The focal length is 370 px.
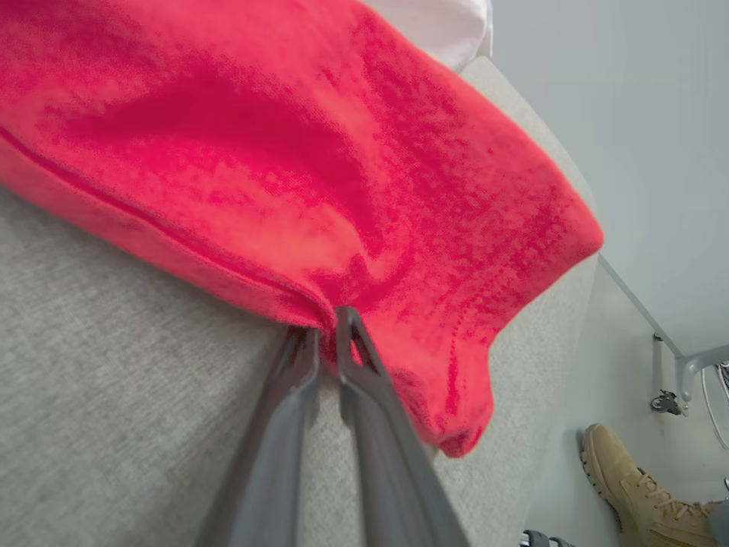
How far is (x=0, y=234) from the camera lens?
7.7 centimetres

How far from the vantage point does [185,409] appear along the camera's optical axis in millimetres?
87

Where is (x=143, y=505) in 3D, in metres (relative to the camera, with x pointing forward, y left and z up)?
(0.073, 0.047, -0.050)

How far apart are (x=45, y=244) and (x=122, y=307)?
0.02 metres

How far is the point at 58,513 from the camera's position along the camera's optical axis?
0.06 m

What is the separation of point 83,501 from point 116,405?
2.0cm

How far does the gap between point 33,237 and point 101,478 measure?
0.06 metres

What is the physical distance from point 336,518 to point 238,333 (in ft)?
0.19

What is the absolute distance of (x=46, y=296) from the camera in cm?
7.8

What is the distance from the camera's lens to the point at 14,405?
0.07 m

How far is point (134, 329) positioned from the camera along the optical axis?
8.8 cm

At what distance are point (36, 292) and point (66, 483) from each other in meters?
0.04

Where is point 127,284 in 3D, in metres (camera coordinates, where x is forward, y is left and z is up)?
(0.092, 0.061, -0.003)

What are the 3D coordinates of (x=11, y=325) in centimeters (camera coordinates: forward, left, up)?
(7.2, 7.6, -1.1)

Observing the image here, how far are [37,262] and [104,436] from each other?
44 millimetres

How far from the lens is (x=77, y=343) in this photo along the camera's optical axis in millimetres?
79

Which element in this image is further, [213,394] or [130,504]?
[213,394]

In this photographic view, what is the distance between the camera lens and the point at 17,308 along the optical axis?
0.07 meters

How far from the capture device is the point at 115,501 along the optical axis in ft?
0.23
